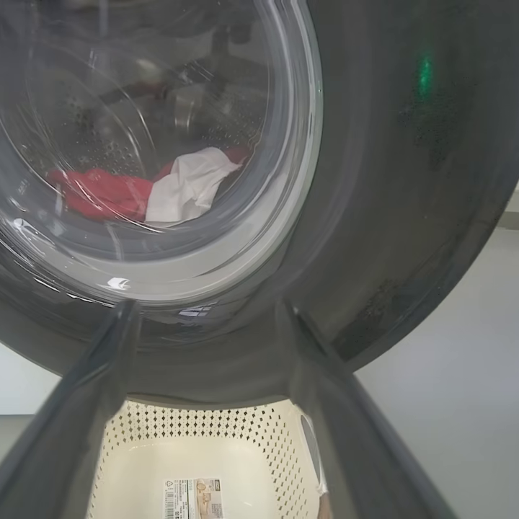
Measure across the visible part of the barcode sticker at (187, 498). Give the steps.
Real span ≈ 7.8 cm
Endpoints: (164, 498), (220, 498)
Span in the image = 220 - 164 = 56 px
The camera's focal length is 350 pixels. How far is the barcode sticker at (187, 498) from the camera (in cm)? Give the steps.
Depth = focal length * real span / span in the image = 350 * 7.8 / 56 = 48.8 cm
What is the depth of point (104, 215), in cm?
42.8
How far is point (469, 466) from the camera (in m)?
0.55
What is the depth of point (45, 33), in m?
0.32
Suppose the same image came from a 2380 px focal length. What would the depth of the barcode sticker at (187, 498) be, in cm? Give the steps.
Depth = focal length * real span / span in the image = 2380 * 7.8 / 56 = 331.5 cm
